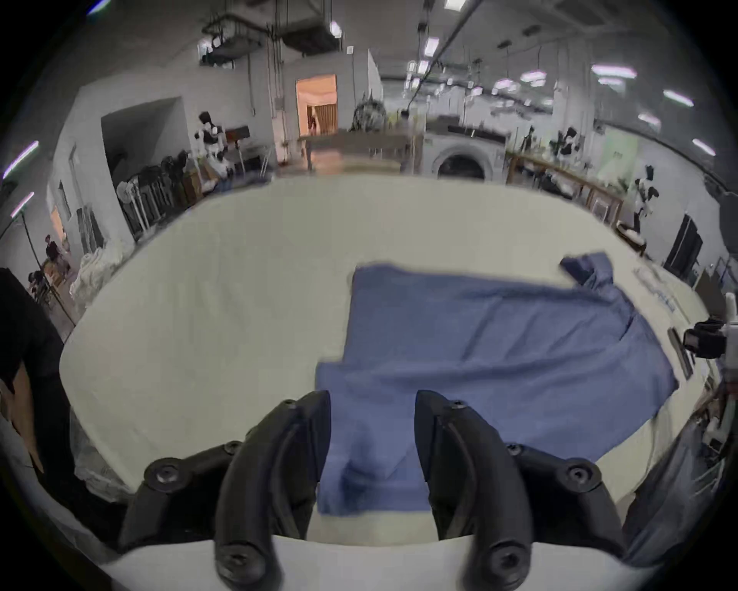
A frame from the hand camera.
At what distance from the camera does the point at (x=270, y=267) appear in cm? Round it. Tell me briefly.
Somewhere near 37 cm.
Which of the two, the point at (x=484, y=206) or the point at (x=232, y=394), is further from the camera? Answer in a sentence.
The point at (x=484, y=206), it's more distant.
Can you see whether the point at (x=477, y=369) or the point at (x=340, y=237) is farther from the camera? Tell me briefly.
Farther: the point at (x=340, y=237)
The point at (x=506, y=208): less than 100 cm from camera?
Yes
Depth to the point at (x=333, y=185), please. Measure in cm. Round it. Tell me briefly.
Depth: 77 cm.
